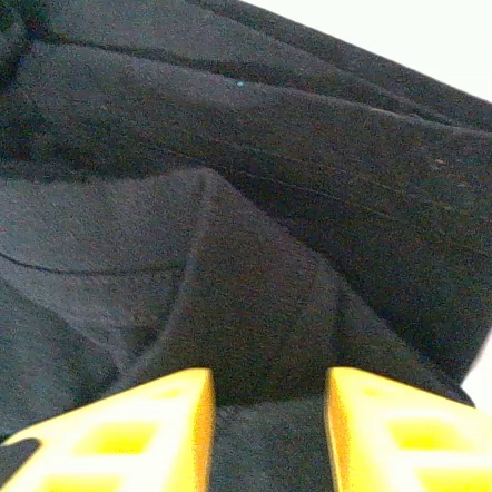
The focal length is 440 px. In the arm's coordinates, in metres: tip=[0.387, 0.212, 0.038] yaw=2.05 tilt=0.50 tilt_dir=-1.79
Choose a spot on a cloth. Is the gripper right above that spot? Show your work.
Cloth: pixel (192, 180)
Where the gripper would land: (272, 386)
Offset right in the picture ≈ -0.014 m
Offset up in the picture ≈ 0.044 m
Picture right, in the arm's axes = (cos(yaw), sin(yaw)) = (cos(2.05), sin(2.05)) = (-0.461, 0.887)
Picture up, in the arm's axes = (-sin(yaw), cos(yaw)) = (-0.887, -0.461)
Move = offset right × picture right + offset up × picture up = -0.014 × (-0.461, 0.887) + 0.044 × (-0.887, -0.461) = (-0.033, -0.033) m
New position = tip + move = (0.387, 0.212) + (-0.033, -0.033) = (0.354, 0.179) m
Distance to move = √((-0.033)² + (-0.033)²) = 0.047 m
Lined up (within 0.02 m)? 0.047 ≥ 0.02, so no
